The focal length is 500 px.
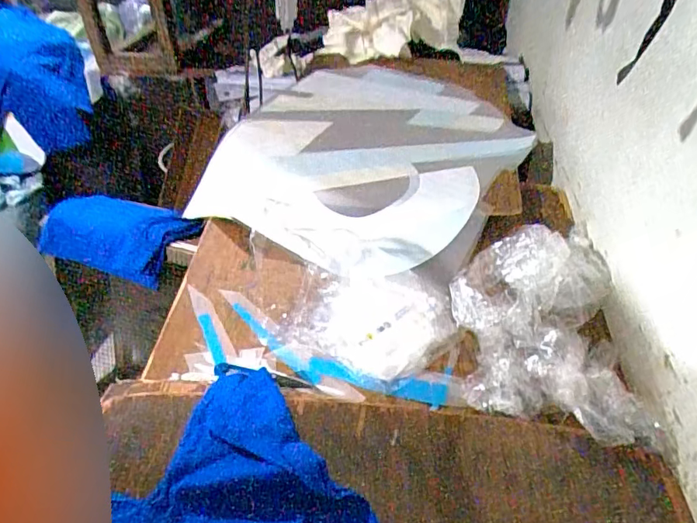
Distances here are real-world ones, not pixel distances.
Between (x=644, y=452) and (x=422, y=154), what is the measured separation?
0.571 m

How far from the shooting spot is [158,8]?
4.677ft

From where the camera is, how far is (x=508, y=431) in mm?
547

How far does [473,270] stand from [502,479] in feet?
0.952

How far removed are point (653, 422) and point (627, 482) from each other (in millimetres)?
76

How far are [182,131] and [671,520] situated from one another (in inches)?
60.85

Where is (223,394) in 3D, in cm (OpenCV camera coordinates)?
(-14.2, 15.1, 56.9)

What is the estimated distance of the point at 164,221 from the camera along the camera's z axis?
113.4cm

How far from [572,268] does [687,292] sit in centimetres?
13.5

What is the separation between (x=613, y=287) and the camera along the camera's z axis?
0.665m

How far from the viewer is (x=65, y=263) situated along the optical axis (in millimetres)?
1234

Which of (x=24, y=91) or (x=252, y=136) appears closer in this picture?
(x=252, y=136)

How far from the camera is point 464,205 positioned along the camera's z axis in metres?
0.784

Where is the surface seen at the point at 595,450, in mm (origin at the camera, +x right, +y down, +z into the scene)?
(259, 198, 524)

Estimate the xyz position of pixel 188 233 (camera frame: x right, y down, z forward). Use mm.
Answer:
(-359, -62, 1123)

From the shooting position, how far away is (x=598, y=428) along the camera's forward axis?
53.6 centimetres

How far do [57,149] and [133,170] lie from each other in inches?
9.60

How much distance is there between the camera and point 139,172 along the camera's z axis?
71.77 inches

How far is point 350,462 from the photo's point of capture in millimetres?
508

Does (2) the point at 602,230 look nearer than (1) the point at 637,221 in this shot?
No

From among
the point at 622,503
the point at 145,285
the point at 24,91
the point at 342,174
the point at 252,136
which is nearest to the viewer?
the point at 622,503

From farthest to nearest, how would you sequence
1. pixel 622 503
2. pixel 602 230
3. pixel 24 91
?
pixel 24 91 → pixel 602 230 → pixel 622 503

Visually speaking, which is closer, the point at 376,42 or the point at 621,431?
the point at 621,431
